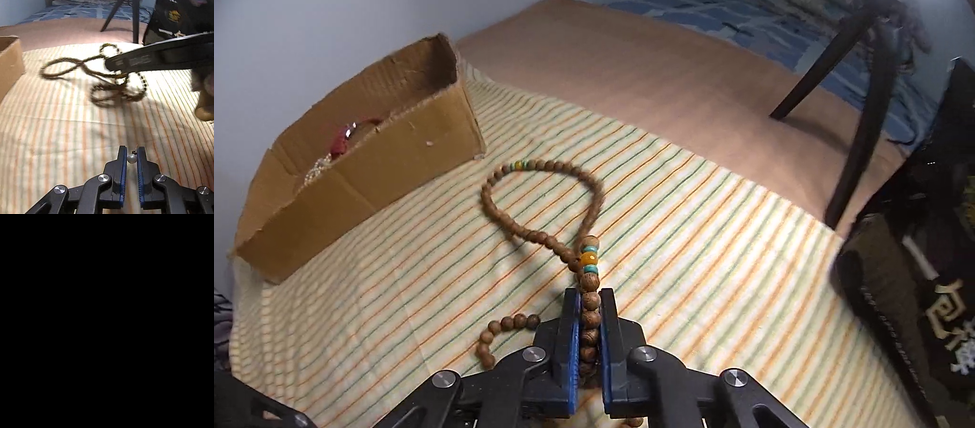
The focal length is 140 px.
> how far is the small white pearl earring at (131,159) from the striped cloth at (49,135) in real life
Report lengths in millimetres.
90 millimetres
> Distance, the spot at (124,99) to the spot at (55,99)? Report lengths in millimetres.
92 millimetres
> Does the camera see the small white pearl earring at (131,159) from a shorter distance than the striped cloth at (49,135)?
yes
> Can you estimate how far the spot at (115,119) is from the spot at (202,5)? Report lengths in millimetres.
142 millimetres
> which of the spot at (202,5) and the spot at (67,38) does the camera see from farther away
the spot at (67,38)
